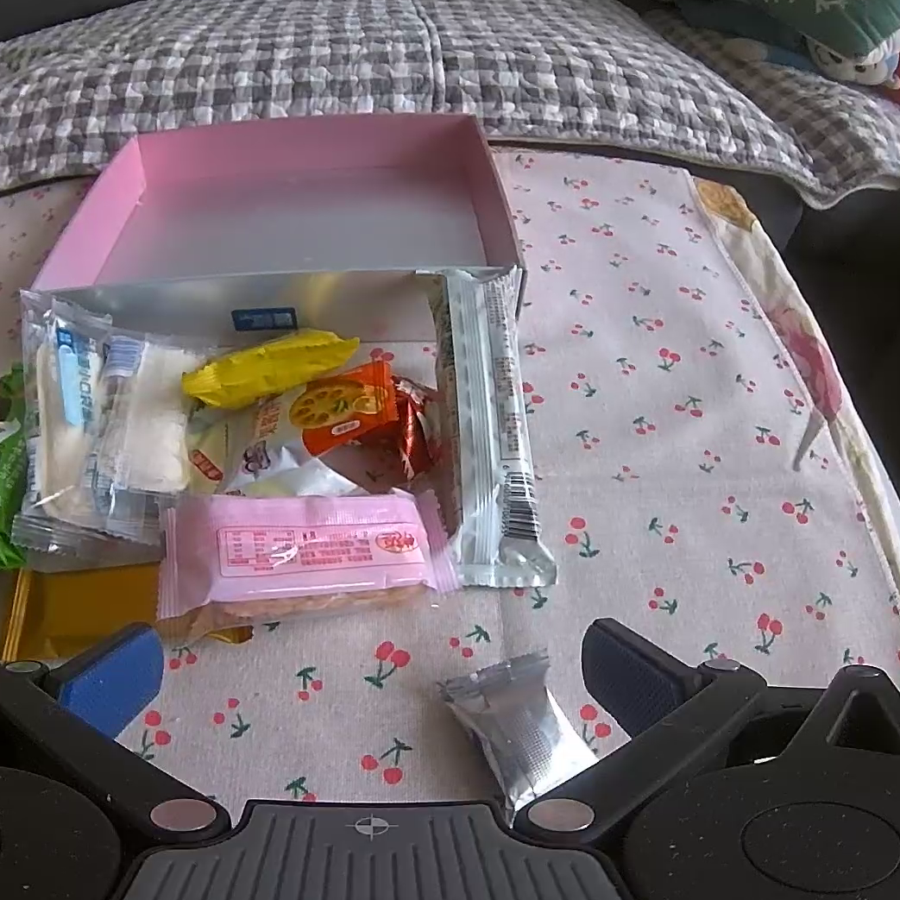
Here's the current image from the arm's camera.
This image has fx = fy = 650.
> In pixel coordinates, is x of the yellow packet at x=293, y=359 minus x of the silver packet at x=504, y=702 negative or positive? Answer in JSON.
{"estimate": "negative"}
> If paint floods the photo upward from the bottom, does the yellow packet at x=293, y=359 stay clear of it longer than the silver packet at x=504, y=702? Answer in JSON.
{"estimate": "yes"}
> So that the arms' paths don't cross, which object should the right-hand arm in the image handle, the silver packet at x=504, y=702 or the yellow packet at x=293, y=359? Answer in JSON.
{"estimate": "the silver packet"}
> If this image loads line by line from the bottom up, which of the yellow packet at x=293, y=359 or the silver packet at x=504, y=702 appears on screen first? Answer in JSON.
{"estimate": "the silver packet"}
